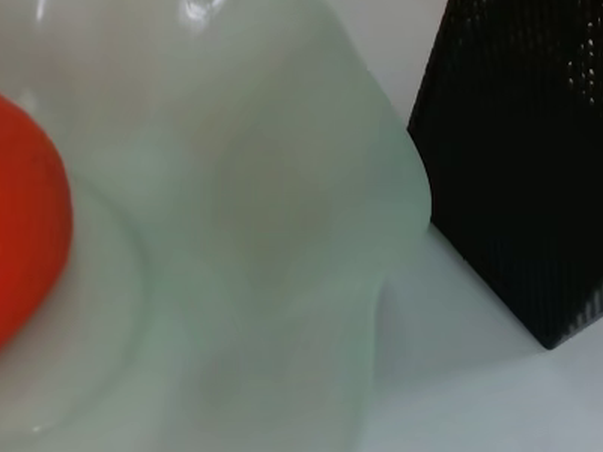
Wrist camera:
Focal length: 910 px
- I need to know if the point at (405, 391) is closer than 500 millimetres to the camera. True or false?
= True
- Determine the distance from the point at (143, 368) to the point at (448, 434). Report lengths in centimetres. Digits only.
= 8.2
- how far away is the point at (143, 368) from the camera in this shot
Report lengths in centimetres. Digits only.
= 24.0
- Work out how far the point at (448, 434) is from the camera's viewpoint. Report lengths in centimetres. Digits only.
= 24.3
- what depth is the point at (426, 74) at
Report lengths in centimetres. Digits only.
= 24.8
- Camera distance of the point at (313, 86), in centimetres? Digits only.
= 24.7
